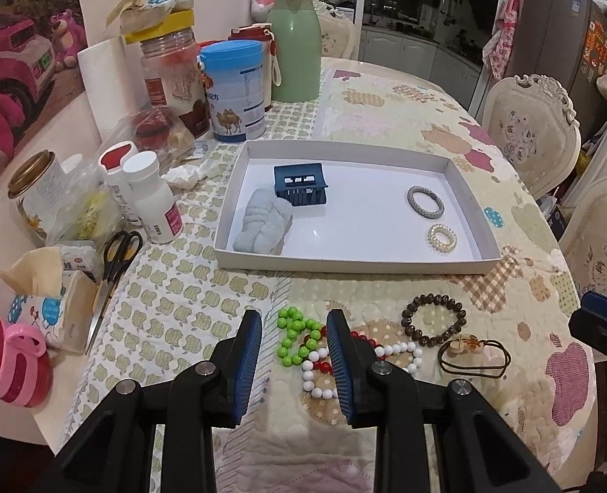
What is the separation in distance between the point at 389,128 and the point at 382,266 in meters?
0.36

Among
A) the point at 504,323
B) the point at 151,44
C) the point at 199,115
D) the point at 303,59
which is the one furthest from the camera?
the point at 303,59

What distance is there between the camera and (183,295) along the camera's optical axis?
0.26 m

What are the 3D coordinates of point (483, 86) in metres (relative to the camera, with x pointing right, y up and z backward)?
(1.485, 1.300, -1.527)

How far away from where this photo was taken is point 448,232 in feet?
1.04

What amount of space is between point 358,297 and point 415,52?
3.53 meters

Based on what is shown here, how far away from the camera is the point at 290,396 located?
0.681ft

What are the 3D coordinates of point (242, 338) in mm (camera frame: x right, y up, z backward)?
(-23, -36, -97)

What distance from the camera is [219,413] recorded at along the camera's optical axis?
6.3cm

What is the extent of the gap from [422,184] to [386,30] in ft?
10.65

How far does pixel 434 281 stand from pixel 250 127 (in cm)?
37.2

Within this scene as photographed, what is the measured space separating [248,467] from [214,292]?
6.99 inches

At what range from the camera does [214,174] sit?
37.1 centimetres

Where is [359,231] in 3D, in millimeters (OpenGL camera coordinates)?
(68, 18, -319)

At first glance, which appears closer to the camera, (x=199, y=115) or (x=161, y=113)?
(x=161, y=113)

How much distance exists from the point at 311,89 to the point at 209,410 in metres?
0.63

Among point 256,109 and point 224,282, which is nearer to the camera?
point 224,282

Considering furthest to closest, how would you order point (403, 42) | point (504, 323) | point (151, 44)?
point (403, 42) → point (151, 44) → point (504, 323)

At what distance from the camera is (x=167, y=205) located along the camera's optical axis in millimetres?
270

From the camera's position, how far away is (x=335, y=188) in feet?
1.19

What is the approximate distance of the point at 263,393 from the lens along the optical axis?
20.8 centimetres

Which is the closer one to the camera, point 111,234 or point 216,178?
point 111,234

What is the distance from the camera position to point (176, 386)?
65 mm
